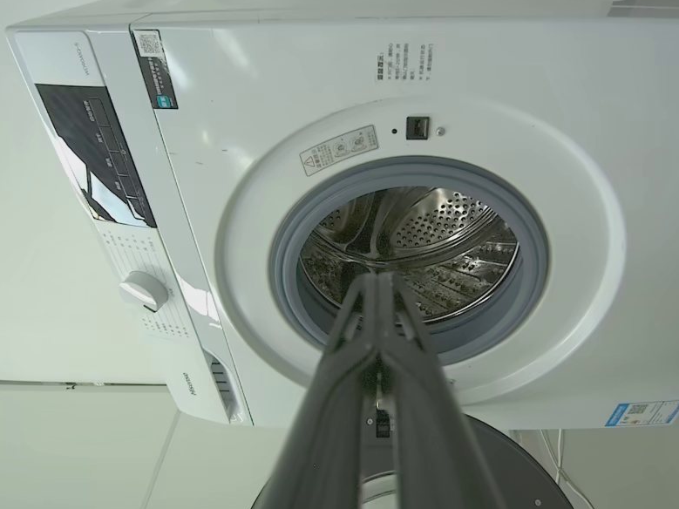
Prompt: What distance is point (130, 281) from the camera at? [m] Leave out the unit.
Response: 0.537

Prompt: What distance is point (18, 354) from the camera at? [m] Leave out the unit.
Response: 1.536

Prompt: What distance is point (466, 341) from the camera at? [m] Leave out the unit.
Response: 0.613

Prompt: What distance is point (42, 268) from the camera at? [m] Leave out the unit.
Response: 1.293

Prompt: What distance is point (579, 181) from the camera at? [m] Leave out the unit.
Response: 0.429

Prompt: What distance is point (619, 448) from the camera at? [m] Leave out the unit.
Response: 0.883

